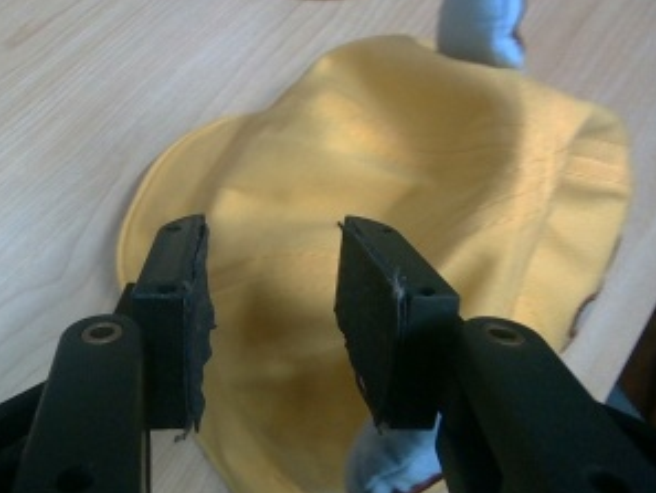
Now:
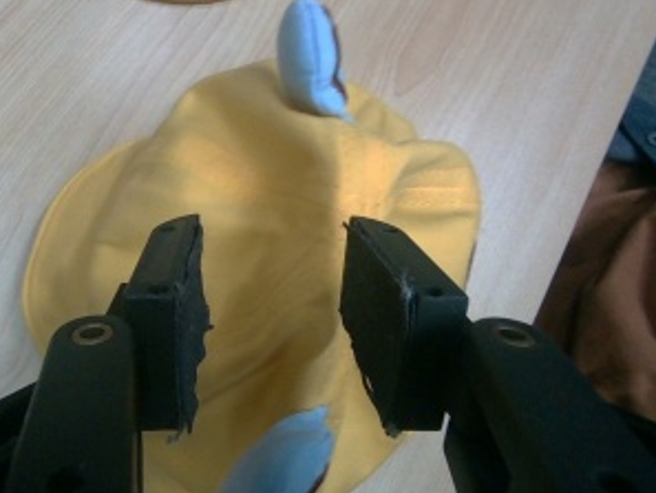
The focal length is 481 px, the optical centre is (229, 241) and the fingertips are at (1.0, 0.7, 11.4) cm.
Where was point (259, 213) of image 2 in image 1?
[401, 171]
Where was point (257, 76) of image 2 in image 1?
[410, 37]
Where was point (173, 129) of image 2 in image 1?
[309, 86]
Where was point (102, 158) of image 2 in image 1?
[208, 125]
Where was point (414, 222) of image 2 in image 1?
[565, 195]
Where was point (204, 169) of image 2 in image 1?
[345, 122]
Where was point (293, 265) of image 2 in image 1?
[437, 220]
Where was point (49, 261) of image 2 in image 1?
[152, 212]
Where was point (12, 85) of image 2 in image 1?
[127, 49]
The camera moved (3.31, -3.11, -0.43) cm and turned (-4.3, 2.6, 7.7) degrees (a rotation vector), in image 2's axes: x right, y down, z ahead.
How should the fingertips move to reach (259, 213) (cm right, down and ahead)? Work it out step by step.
In image 1: (401, 171)
Lens distortion: small
Without the rotation = (401, 171) rotated by (4.3, -2.6, -7.7) degrees = (366, 114)
Parallax in x = 366 − 259 = 107 px
Pixels from centre = 366 − 229 = 137 px
Depth = (focal length × move right − pixels from centre × move ahead) / parallax = (481 × 3.31 − 137 × (-0.43)) / 107 = (1592.11 − (-58.91)) / 107 = 1651.02 / 107 = 15.4 cm
Right of the camera = (x − centre x) × depth / focal length = (259 − 229) × 15.4 / 481 = 1.0 cm
Down from the camera = (y − centre y) × depth / focal length = (213 − 241) × 15.4 / 481 = -0.9 cm
Offset = (right, down, depth) − fingertips = (1.0, -0.9, 15.4) − (1.0, 0.7, 11.4) = (0.0, -1.6, 4.0) cm
Between the fingers? no
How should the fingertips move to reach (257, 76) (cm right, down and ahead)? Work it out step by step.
In image 1: (410, 37)
Lens distortion: small
Without the rotation = (410, 37) rotated by (4.3, -2.6, -7.7) degrees = (360, -25)
Parallax in x = 360 − 257 = 103 px
Pixels from centre = 360 − 229 = 131 px
Depth = (focal length × move right − pixels from centre × move ahead) / parallax = (481 × 3.31 − 131 × (-0.43)) / 103 = (1592.11 − (-56.33)) / 103 = 1648.44 / 103 = 16.0 cm
Right of the camera = (x − centre x) × depth / focal length = (257 − 229) × 16.0 / 481 = 0.9 cm
Down from the camera = (y − centre y) × depth / focal length = (76 − 241) × 16.0 / 481 = -5.5 cm
Offset = (right, down, depth) − fingertips = (0.9, -5.5, 16.0) − (1.0, 0.7, 11.4) = (-0.1, -6.2, 4.6) cm
Between the fingers? no
